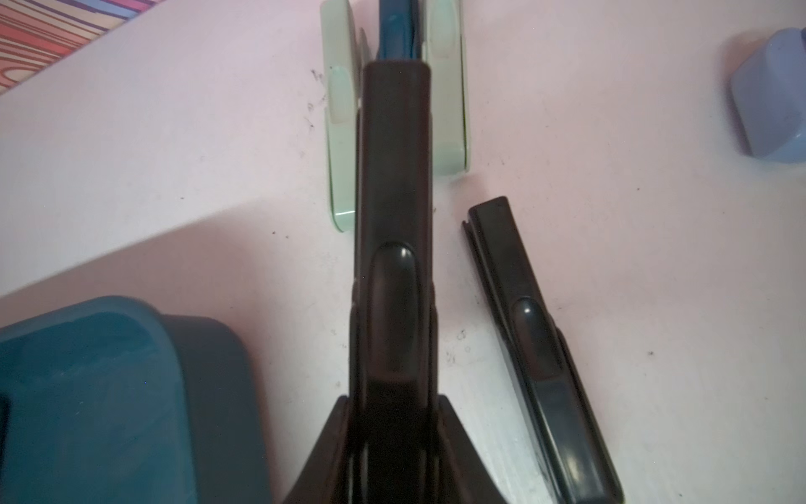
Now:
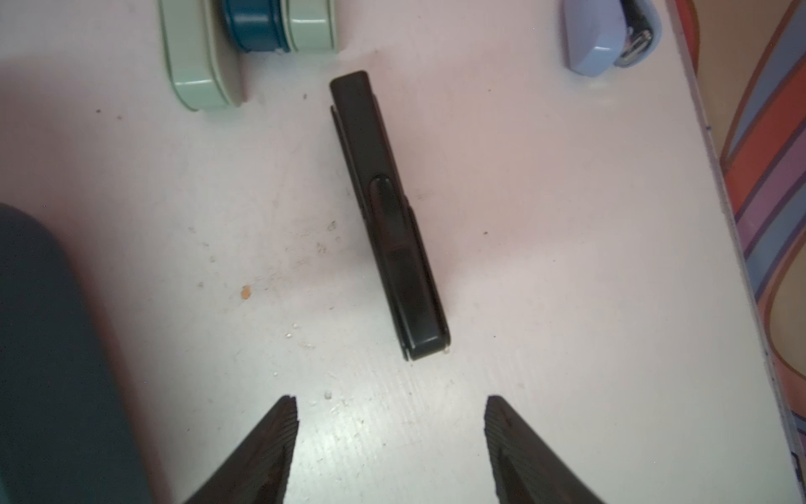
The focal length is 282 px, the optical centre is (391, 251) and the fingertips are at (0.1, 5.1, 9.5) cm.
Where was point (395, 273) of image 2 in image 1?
[548, 412]
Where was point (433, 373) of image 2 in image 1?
out of view
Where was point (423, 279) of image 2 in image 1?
[584, 424]
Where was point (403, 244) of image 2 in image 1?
[554, 377]
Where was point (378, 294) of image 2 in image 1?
[513, 415]
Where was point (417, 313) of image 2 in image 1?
[578, 462]
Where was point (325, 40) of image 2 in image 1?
[459, 166]
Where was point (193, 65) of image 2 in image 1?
[348, 200]
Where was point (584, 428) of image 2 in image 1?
out of view
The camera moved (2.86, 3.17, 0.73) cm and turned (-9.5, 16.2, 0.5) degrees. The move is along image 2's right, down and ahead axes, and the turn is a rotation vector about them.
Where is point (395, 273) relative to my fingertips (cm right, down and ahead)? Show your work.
Match in image 1: (548, 412)
Lens distortion: small, but non-square pixels can throw off triangulation
Estimated depth ≈ 14.1 cm
Right of the camera = (x − centre x) × depth ÷ focal length = (395 − 391) × 14.1 ÷ 282 = 0.2 cm
Down from the camera = (y − centre y) × depth ÷ focal length = (273 − 251) × 14.1 ÷ 282 = 1.1 cm
Offset = (right, down, depth) − fingertips = (0.2, 1.1, 14.1) − (0.1, 5.1, 9.5) = (0.1, -4.0, 4.6) cm
If I closed now, would that point be between the fingertips? no
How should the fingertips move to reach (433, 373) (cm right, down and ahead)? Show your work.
Match in image 1: out of view, so can't triangulate
Estimated depth ≈ 17.5 cm
Right of the camera ≈ 2.6 cm
Down from the camera ≈ 7.0 cm
Offset = (right, down, depth) − fingertips = (2.6, 7.0, 17.5) − (0.1, 5.1, 9.5) = (2.5, 1.9, 8.0) cm
If I closed now, would that point be between the fingertips? no
